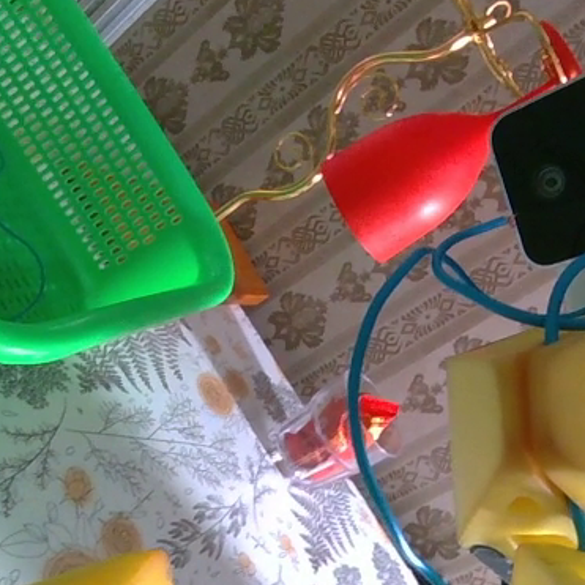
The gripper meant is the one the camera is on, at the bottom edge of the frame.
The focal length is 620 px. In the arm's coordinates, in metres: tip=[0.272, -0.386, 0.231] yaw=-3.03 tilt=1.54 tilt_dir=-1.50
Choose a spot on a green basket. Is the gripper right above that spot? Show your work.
Green basket: at (54, 186)
Going straight down, the gripper lands at: (343, 577)
Offset right in the image: about -0.099 m
Offset up in the image: about 0.364 m
Image right, in the arm's axes = (cos(yaw), sin(yaw)) = (cos(-3.03), sin(-3.03)) = (-0.994, -0.111)
Image up, in the arm's axes = (-sin(yaw), cos(yaw)) = (0.111, -0.994)
Move = offset right * image right + offset up * image up = -0.099 * (-0.994, -0.111) + 0.364 * (0.111, -0.994) = (0.139, -0.351) m
Target = tip + move = (0.272, -0.386) + (0.139, -0.351) = (0.411, -0.737) m
Length of the move = sqrt(0.139^2 + (-0.351)^2) = 0.378 m
Lined up (within 0.02 m)? 0.378 >= 0.02, so no
